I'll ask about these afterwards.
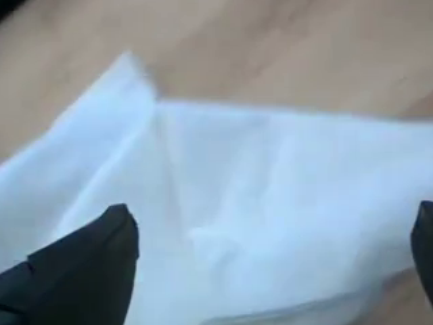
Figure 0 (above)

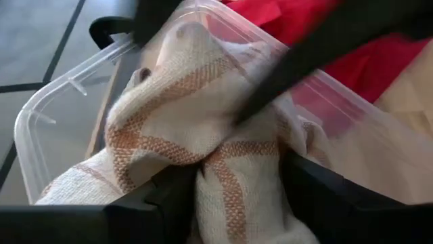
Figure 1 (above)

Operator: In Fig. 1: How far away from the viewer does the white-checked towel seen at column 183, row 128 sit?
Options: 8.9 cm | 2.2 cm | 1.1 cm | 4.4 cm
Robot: 8.9 cm
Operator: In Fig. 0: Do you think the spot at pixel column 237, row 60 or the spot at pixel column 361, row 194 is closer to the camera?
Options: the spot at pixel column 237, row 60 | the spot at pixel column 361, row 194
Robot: the spot at pixel column 361, row 194
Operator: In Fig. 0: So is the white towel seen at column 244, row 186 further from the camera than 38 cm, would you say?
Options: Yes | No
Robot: No
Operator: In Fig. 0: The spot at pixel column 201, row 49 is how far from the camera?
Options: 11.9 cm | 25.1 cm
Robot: 25.1 cm
